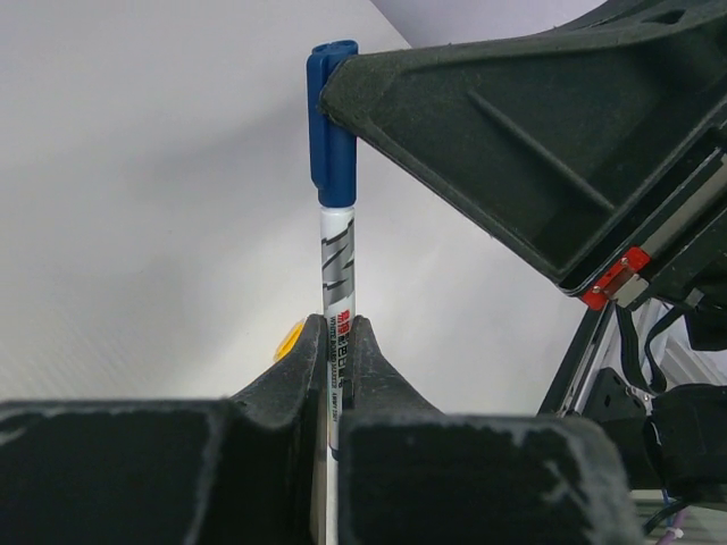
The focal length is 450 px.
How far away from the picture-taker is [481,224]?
0.120 meters

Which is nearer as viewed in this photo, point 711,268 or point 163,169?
point 711,268

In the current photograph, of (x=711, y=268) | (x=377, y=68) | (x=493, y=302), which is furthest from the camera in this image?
(x=493, y=302)

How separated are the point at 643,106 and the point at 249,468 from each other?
125 millimetres

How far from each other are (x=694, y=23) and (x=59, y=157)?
362 mm

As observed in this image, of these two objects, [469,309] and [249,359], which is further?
[469,309]

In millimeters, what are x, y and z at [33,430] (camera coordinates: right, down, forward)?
(-24, 12, 33)

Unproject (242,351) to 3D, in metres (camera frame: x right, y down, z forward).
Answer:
(-0.086, 0.055, 0.320)

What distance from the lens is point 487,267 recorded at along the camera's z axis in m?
0.481

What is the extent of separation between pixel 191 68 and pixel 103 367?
10.88 inches

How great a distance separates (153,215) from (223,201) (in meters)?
0.055

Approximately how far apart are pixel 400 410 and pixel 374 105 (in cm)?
7.2

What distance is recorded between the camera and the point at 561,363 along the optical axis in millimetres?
474

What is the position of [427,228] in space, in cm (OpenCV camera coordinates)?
(6.8, -4.8, 46.1)

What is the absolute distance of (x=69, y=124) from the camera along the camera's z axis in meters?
0.327

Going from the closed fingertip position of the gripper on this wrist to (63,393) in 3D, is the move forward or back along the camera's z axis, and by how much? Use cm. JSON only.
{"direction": "forward", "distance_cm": 11.0}

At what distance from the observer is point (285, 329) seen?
0.342 meters

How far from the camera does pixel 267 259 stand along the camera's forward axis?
1.180 feet

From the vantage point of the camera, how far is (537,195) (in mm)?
120

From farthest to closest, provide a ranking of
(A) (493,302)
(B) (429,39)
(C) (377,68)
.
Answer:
(B) (429,39)
(A) (493,302)
(C) (377,68)

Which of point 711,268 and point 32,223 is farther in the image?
point 32,223

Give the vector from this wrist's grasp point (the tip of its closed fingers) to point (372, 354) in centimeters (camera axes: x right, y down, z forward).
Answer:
(0.1, 0.1, -3.6)

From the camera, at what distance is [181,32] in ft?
1.354

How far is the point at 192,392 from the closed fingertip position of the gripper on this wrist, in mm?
192

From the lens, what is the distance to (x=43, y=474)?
31mm

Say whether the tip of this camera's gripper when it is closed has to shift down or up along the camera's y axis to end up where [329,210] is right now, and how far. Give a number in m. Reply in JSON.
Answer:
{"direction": "up", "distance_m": 0.037}

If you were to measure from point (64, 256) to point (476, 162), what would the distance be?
0.936ft
